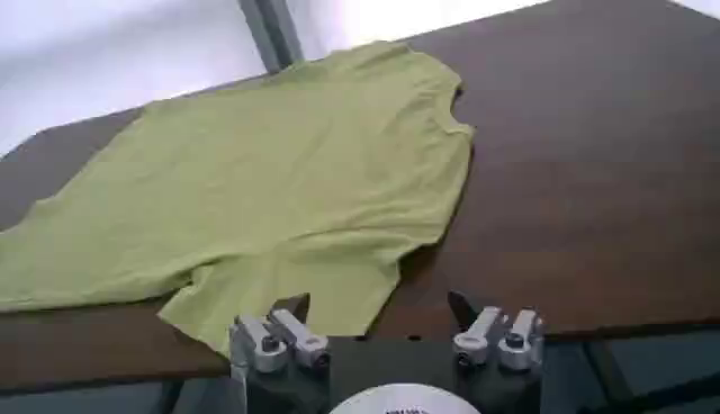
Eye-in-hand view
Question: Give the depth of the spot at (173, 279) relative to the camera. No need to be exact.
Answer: 34 cm or so.

